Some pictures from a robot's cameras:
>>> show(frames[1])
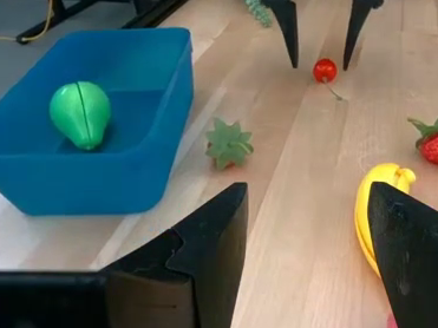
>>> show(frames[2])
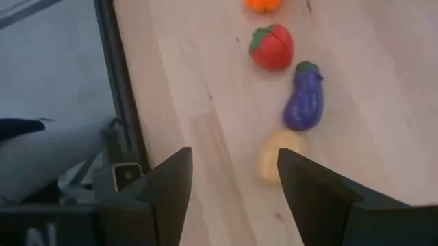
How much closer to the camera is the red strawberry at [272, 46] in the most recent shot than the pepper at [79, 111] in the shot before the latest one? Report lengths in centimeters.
10.5 centimeters

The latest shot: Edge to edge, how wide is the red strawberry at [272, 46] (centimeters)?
approximately 4.2 centimeters

